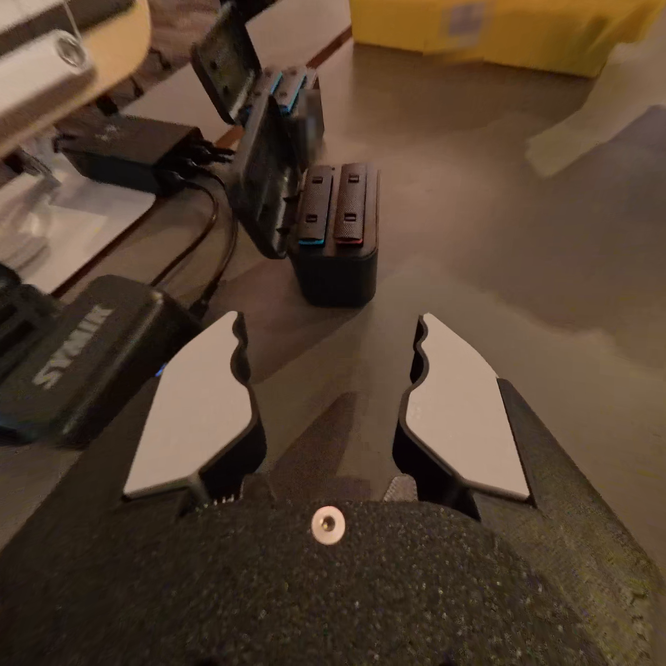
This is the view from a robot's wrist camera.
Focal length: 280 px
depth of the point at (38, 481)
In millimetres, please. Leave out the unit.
155

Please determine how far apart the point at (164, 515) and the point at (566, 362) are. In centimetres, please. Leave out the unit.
19.2

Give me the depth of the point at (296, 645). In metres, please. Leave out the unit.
0.037

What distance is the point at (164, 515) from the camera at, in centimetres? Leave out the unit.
5.3

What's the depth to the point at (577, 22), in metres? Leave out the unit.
0.238

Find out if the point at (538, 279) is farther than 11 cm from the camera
Yes

